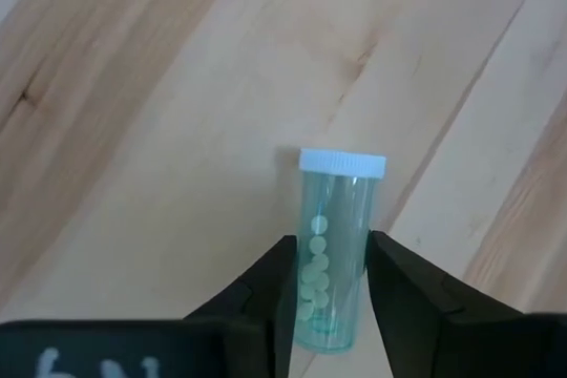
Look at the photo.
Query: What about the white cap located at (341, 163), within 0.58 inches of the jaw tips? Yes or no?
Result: no
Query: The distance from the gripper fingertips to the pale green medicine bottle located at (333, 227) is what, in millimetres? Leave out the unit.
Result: 6
